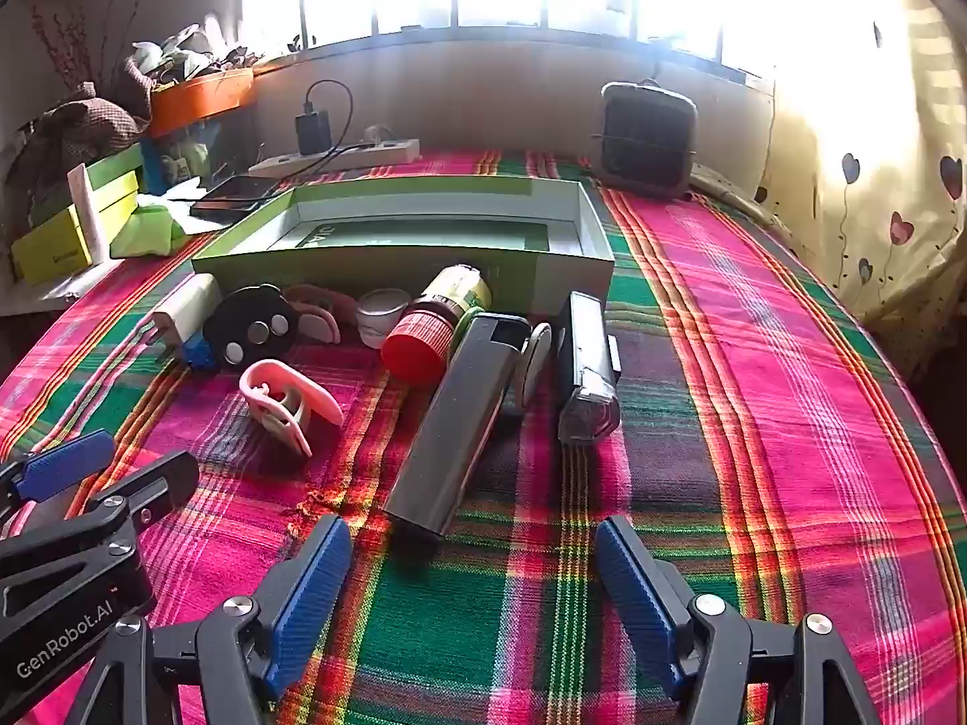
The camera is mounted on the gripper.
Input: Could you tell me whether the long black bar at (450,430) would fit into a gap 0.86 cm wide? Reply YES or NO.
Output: NO
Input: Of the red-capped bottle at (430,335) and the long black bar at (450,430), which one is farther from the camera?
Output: the red-capped bottle
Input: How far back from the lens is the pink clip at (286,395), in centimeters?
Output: about 15.0 cm
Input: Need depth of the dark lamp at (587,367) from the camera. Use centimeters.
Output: about 13.6 cm
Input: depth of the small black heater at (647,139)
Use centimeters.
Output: about 34.8 cm
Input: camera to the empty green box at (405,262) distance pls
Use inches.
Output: about 7.5 in
